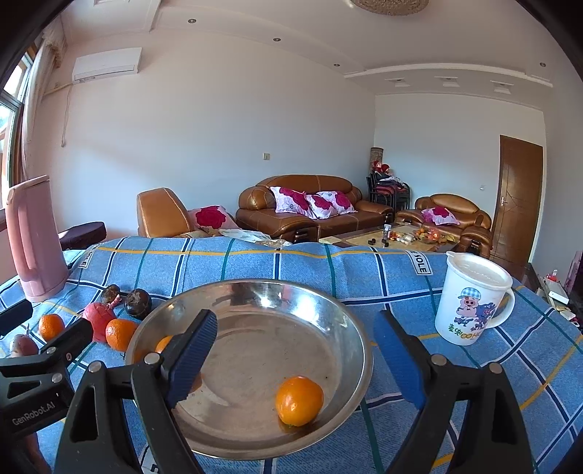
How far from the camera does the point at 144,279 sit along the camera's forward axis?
30.4cm

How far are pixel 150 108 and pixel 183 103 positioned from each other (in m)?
0.384

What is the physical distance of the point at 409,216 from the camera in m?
3.001

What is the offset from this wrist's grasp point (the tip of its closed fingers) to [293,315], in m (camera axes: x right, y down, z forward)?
(-0.002, 0.044, 0.146)

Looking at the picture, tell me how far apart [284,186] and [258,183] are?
34.9cm

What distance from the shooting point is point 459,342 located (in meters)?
0.208

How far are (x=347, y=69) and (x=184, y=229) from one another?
12.290ft

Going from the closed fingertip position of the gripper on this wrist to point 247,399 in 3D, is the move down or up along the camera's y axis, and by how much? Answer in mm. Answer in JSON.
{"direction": "down", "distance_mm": 95}

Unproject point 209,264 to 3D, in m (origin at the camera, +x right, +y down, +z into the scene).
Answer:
(-0.128, 0.021, 0.320)

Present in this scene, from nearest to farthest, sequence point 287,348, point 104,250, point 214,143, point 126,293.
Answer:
point 287,348
point 126,293
point 104,250
point 214,143

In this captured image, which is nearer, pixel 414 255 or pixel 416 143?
pixel 414 255

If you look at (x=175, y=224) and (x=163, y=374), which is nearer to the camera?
(x=163, y=374)

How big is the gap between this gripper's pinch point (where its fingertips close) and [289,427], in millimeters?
103

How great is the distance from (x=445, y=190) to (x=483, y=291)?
4006mm

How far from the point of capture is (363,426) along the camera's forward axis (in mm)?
134

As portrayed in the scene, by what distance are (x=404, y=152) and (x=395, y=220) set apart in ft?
5.092

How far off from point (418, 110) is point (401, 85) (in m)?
0.581

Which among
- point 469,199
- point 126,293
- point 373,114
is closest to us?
point 126,293

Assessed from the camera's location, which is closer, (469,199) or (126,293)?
(126,293)

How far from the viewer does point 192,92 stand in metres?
1.860

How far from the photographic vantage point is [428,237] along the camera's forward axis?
161.9 cm

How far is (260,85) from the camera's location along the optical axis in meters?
2.329

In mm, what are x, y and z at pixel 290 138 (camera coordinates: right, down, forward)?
(-54, -1578, 2871)

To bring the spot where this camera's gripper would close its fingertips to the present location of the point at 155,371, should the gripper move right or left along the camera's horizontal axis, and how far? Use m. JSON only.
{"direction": "left", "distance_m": 0.052}

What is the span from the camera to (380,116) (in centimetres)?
377.9

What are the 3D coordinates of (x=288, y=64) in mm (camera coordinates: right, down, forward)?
(-83, -2715, 2427)

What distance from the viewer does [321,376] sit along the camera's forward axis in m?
0.190
